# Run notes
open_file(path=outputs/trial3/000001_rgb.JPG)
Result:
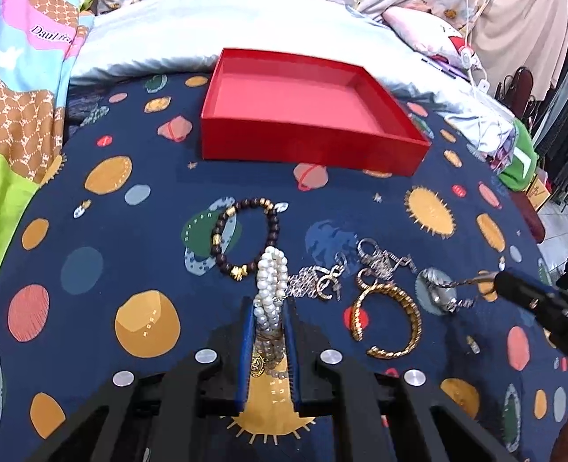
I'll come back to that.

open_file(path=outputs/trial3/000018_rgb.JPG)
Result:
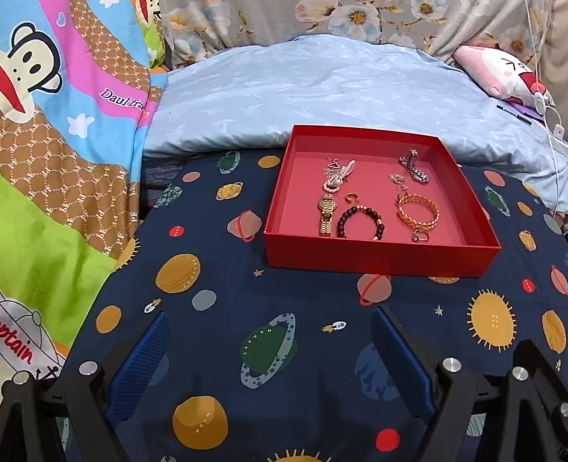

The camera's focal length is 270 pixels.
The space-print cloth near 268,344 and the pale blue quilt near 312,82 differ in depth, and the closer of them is the space-print cloth.
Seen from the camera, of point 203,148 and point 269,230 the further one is point 203,148.
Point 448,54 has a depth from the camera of 84.1 centimetres.
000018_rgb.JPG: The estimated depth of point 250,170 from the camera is 40.9 centimetres.
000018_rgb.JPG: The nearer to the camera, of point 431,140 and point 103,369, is point 103,369.
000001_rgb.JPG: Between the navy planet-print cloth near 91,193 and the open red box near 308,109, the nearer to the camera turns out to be the navy planet-print cloth.
